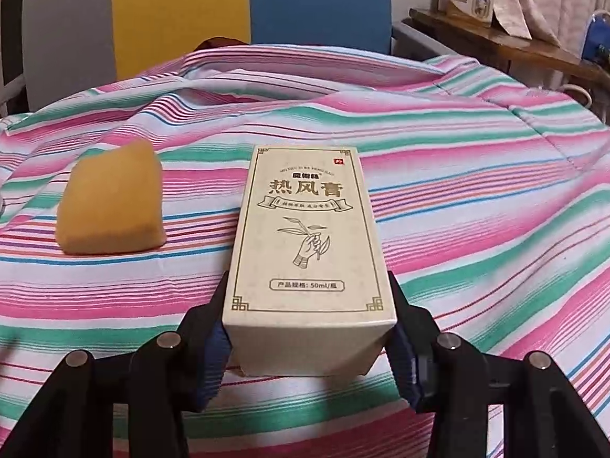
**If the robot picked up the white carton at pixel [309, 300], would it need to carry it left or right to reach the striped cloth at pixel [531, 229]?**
Right.

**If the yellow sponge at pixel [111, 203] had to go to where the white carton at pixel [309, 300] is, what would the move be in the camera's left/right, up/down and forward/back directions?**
10.8 cm to the right / 2.5 cm down / 6.4 cm back.

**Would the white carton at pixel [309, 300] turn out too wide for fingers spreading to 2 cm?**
Yes.

